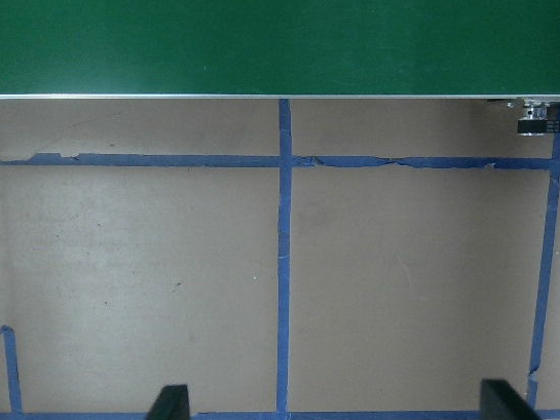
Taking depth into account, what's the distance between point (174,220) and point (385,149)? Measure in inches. 7.6
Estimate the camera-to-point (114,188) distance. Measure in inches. 16.3
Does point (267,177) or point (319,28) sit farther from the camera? point (267,177)
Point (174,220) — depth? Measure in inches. 16.4
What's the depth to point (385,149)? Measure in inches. 16.0
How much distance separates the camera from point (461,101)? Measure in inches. 15.7
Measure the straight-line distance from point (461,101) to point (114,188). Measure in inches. 12.0
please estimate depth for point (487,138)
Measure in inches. 15.9
